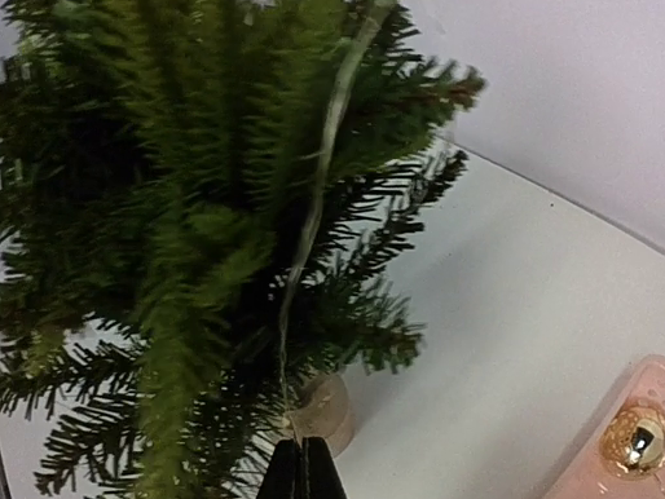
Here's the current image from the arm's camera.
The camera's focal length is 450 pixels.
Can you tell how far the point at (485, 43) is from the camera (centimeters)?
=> 50.2 centimeters
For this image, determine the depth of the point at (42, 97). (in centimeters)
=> 12.6 centimeters
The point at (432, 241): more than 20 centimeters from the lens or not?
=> yes
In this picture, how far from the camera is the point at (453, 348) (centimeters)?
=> 39.4 centimeters
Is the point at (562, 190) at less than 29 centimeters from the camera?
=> no
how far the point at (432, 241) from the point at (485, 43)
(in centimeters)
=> 26.4 centimeters
